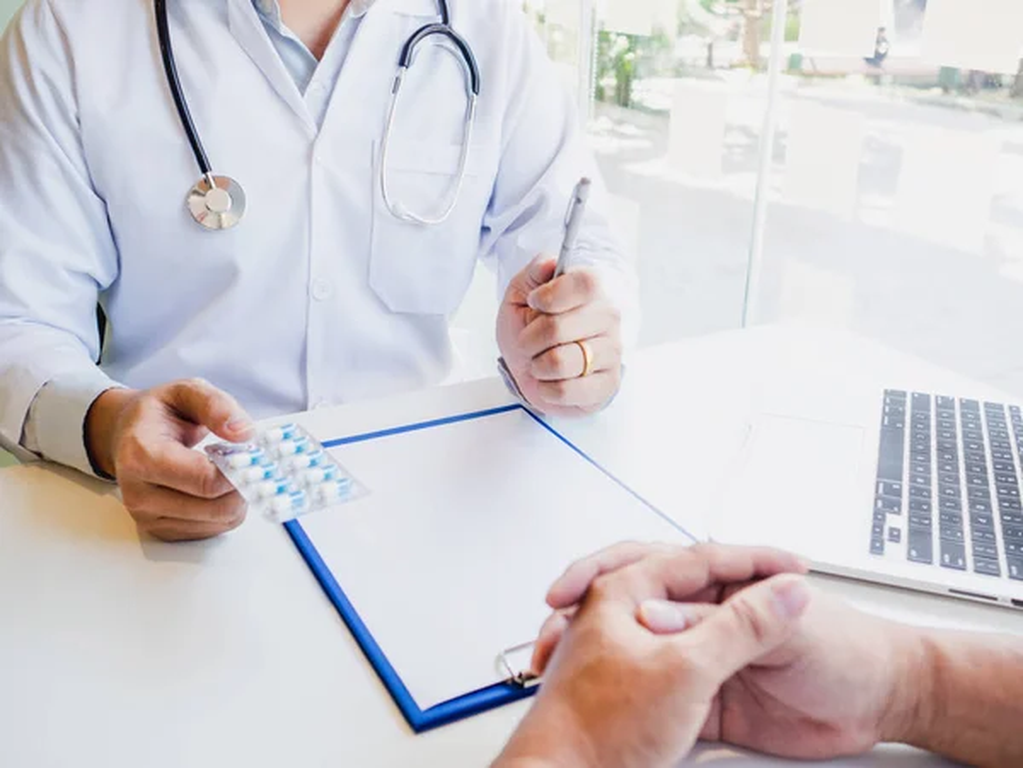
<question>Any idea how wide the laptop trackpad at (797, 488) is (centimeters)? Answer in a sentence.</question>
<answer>From the image, the width of the laptop trackpad at (797, 488) is estimated at 11.2 centimeters.</answer>
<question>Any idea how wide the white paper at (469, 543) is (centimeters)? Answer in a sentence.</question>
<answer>From the image, the width of the white paper at (469, 543) is estimated at 19.2 centimeters.</answer>
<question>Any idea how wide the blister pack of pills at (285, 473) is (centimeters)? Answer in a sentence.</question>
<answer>From the image, the width of the blister pack of pills at (285, 473) is estimated at 6.5 centimeters.</answer>
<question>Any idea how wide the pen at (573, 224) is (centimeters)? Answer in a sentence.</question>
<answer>From the image, the width of the pen at (573, 224) is estimated at 1.0 centimeters.</answer>
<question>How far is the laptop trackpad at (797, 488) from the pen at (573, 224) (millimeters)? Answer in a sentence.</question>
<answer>The pen at (573, 224) lies at a distance from the laptop trackpad at (797, 488) of about 256 millimeters.</answer>
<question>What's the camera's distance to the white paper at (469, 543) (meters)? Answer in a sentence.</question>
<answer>The white paper at (469, 543) is at a depth of 0.877 meters.</answer>
